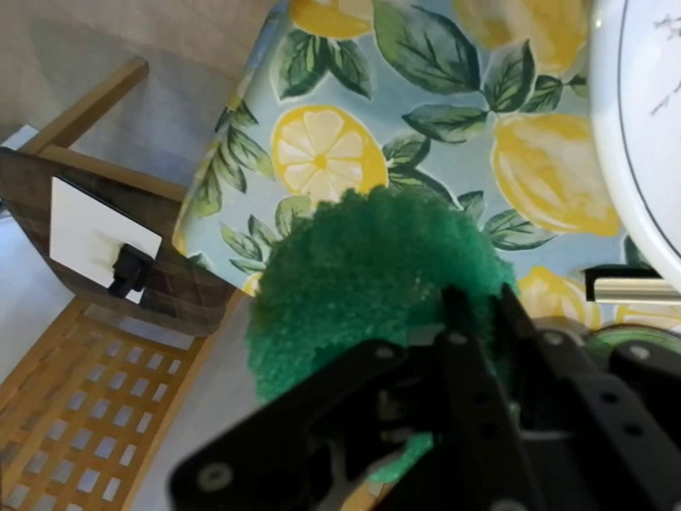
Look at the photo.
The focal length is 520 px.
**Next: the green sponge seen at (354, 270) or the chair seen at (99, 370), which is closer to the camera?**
The green sponge is closer to the camera.

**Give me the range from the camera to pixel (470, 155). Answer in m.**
Depth: 0.281 metres.

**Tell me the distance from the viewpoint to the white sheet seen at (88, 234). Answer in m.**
Looks like 1.049 metres.

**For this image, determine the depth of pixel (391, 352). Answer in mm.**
It's roughly 119 millimetres from the lens.

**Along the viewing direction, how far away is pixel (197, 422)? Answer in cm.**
132.3 centimetres, roughly.

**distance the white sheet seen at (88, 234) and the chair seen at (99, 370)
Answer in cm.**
My estimate is 34.0 centimetres.

